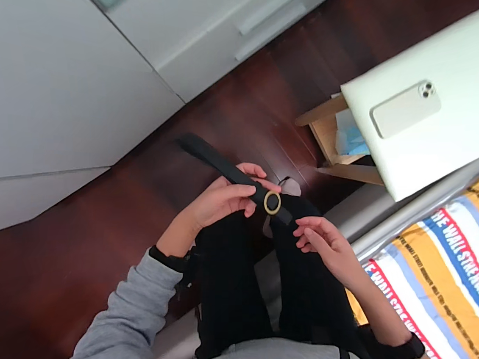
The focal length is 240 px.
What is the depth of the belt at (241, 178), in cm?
41.0
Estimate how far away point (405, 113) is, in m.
0.52
